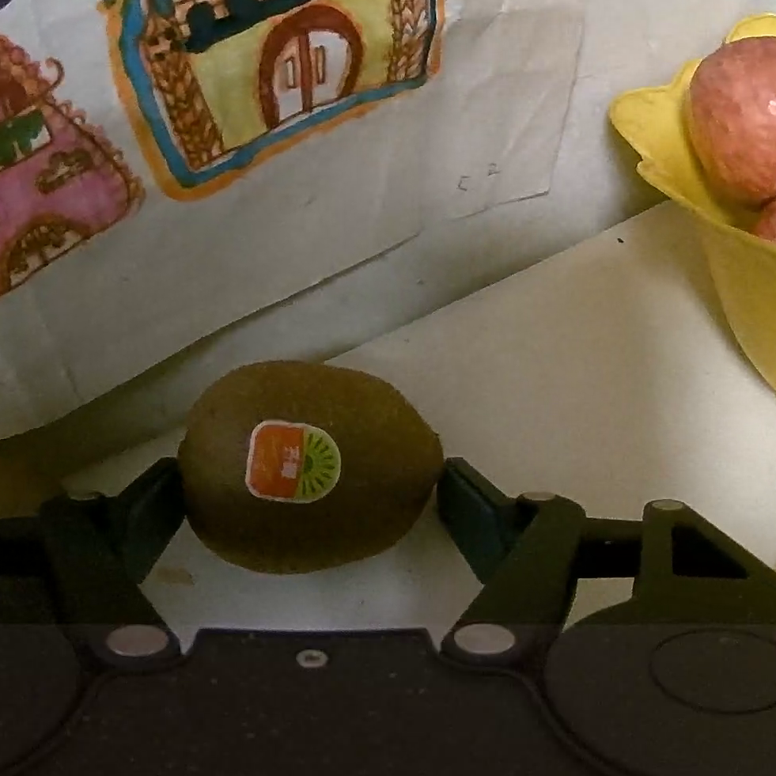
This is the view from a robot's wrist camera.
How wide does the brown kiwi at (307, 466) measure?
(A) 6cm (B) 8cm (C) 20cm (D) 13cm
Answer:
A
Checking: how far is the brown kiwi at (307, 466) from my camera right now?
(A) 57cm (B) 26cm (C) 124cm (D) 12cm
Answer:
D
